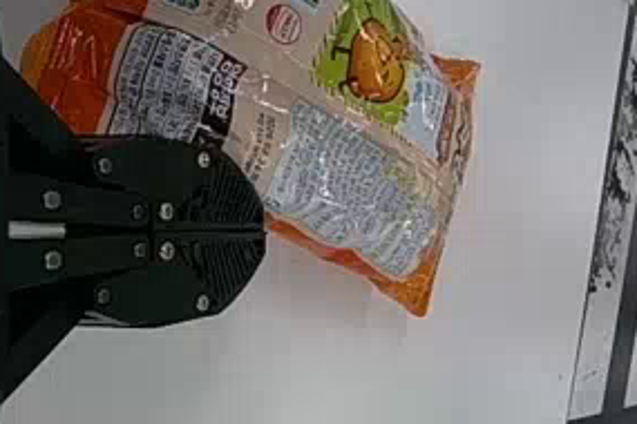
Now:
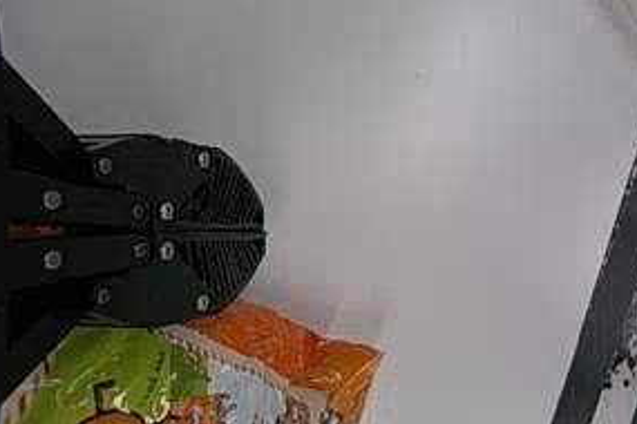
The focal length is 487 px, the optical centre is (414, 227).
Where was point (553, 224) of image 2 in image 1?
[572, 128]
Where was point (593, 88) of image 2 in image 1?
[586, 16]
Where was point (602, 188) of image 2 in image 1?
[601, 96]
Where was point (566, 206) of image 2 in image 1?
[579, 113]
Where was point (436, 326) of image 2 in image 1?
[511, 212]
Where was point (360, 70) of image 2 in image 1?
[447, 28]
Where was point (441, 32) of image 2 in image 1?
out of view
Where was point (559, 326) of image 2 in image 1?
[585, 208]
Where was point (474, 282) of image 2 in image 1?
[529, 177]
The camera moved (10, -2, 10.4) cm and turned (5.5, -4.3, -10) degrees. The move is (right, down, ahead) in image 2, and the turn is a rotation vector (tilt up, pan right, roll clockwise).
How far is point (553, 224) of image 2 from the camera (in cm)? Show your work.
In image 1: (572, 128)
Lens distortion: small
With the camera's turn undone = (572, 128) rotated by (-5.5, 4.3, 10) degrees = (622, 206)
Parallax in x = 622 - 553 = 69 px
Pixels from centre = 622 - 414 = 208 px
Depth = (focal length * move right - pixels from centre * move ahead) / parallax = (487 * 10 - 208 * 10.4) / 69 = (4870 - 2163.2) / 69 = 2706.8 / 69 = 39.2 cm
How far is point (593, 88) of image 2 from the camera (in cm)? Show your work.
In image 1: (586, 16)
Lens distortion: small
With the camera's turn undone = (586, 16) rotated by (-5.5, 4.3, 10) degrees = (652, 99)
Parallax in x = 652 - 593 = 59 px
Pixels from centre = 652 - 414 = 238 px
Depth = (focal length * move right - pixels from centre * move ahead) / parallax = (487 * 10 - 238 * 10.4) / 59 = (4870 - 2475.2) / 59 = 2394.8 / 59 = 40.6 cm
